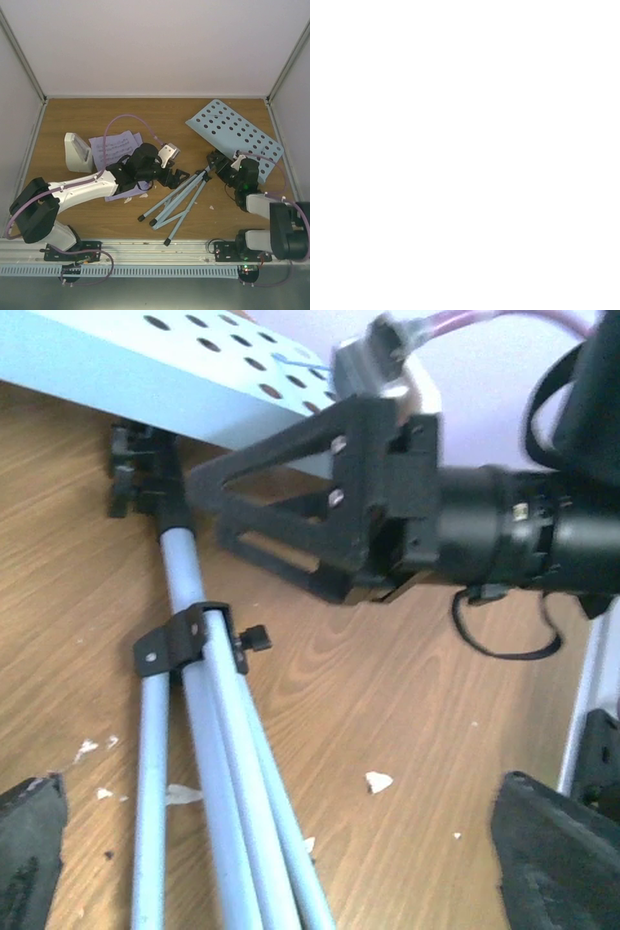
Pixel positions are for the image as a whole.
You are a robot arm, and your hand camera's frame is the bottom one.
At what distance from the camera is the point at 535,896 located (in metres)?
0.083

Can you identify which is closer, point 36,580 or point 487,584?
point 487,584

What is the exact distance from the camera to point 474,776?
34.4 centimetres

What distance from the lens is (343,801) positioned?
0.945ft

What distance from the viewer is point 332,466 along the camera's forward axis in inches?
7.78

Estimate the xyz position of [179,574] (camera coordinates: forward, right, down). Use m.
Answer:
(0.279, -0.073, -0.026)

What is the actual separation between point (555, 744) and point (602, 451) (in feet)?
0.865

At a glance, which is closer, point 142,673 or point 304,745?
point 142,673

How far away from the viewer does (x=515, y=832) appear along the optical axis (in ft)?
0.291

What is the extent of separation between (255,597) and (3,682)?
157 millimetres

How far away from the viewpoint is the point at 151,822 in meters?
0.220

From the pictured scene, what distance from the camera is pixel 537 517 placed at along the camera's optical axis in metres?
0.221

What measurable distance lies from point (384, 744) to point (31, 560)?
237mm

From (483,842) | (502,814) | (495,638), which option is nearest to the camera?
(502,814)

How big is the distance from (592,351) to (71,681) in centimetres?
26.6

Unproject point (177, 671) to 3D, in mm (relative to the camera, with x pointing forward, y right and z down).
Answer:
(271, -72, 28)

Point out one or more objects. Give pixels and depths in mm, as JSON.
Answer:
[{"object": "black collar", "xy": [190, 643], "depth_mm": 244}]

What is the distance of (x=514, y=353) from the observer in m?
0.489
